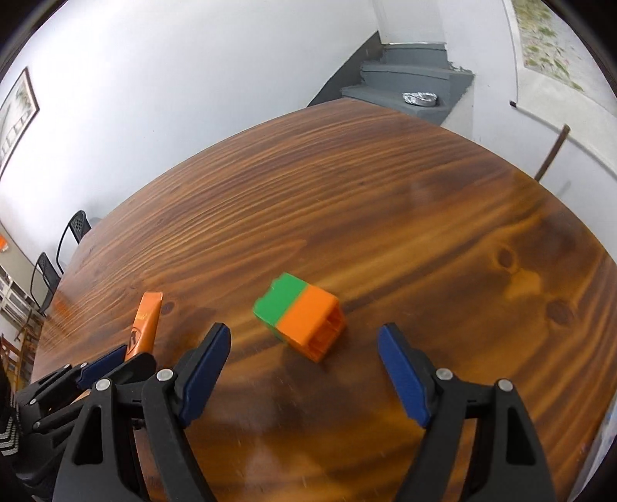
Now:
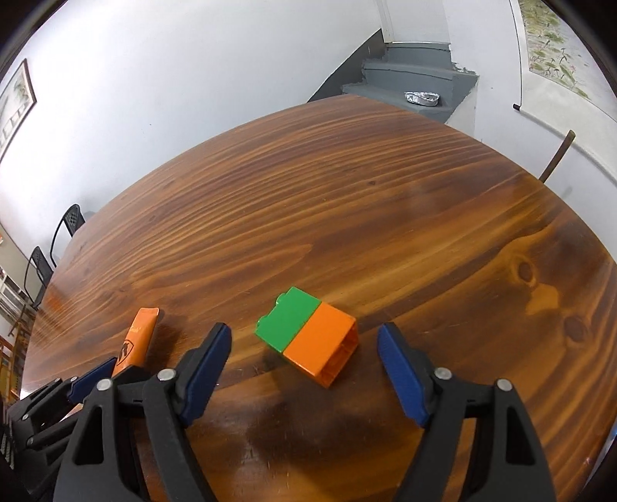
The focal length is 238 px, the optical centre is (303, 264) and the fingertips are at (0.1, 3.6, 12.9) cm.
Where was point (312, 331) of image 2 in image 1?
[300, 308]
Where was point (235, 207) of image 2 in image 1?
[238, 209]
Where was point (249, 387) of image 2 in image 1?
[249, 364]
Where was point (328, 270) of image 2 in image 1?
[321, 261]
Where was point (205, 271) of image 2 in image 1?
[210, 266]
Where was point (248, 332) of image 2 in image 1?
[249, 316]
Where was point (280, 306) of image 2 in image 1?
[274, 289]
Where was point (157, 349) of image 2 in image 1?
[166, 337]
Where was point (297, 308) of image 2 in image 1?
[289, 290]
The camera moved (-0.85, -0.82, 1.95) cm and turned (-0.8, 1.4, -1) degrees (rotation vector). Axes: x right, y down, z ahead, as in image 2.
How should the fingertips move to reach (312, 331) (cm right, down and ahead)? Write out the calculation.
Match in image 1: (300, 308)
Lens distortion: small
Without the rotation = (300, 308) rotated by (0.8, -1.4, 1) degrees = (293, 304)
Disparity in y = 304 - 331 = -27 px
Pixels from centre = 304 - 264 = 40 px
Depth = (focal length * move down - pixels from centre * move ahead) / disparity = (238 * (-0.82) - 40 * 1.95) / (-27) = (-195.16 - 78) / (-27) = -273.16 / (-27) = 10.1 cm
Right of the camera = (x - centre x) * depth / focal length = (312 - 303) * 10.1 / 238 = 0.4 cm
Down from the camera = (y - centre y) * depth / focal length = (331 - 264) * 10.1 / 238 = 2.8 cm
From the fingertips = (right, down, depth) - fingertips = (0.4, 2.8, 10.1) - (0.1, 3.6, 12.9) = (0.3, -0.8, -2.8) cm
Would the fingertips close on that exact spot? maybe
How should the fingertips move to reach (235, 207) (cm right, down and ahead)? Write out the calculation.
Match in image 1: (238, 209)
Lens distortion: small
Without the rotation = (238, 209) rotated by (0.8, -1.4, 1) degrees = (232, 204)
Disparity in x = 232 - 235 = -3 px, too small to triangulate
Estimated depth ~ 24.3 cm
Right of the camera ~ -7.3 cm
Down from the camera ~ -6.0 cm
From the fingertips = (right, down, depth) - fingertips = (-7.3, -6.0, 24.3) - (0.1, 3.6, 12.9) = (-7.4, -9.6, 11.4) cm
Would the fingertips close on that exact spot? no
